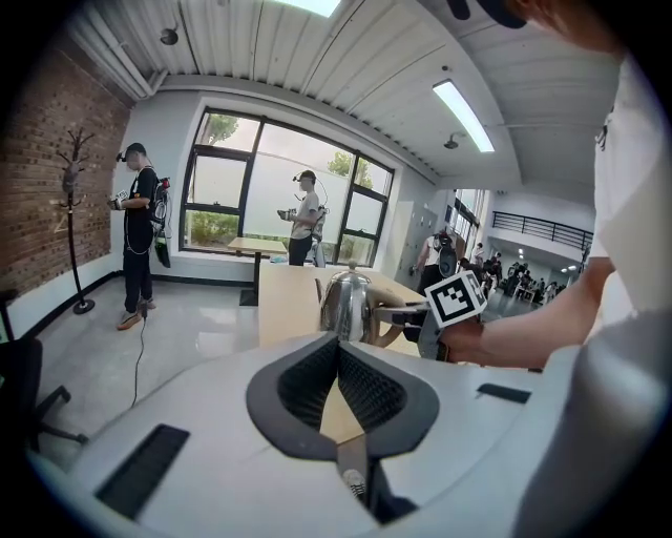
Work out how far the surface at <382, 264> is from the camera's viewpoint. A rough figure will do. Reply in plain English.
The distance between the lens and the surface at <382, 264> is 10ft.

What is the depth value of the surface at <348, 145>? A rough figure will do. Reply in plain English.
From the look of it, the surface at <348, 145> is 8ft from the camera.

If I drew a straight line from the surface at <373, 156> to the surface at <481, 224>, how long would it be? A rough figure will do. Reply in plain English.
The estimated distance from the surface at <481, 224> to the surface at <373, 156> is 17ft.

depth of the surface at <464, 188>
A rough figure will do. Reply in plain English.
The depth of the surface at <464, 188> is 9ft.

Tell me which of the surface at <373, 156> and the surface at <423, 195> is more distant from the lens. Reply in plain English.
Between the surface at <423, 195> and the surface at <373, 156>, the one that lies farther from the camera is the surface at <423, 195>.

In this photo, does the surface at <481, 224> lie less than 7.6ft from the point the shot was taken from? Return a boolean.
false

